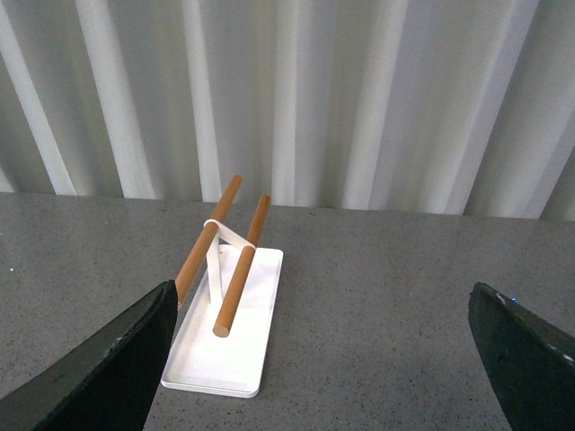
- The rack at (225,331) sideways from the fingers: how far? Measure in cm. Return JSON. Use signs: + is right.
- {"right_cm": -6.2}
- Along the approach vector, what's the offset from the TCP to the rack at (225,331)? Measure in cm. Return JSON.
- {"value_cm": 14.1}
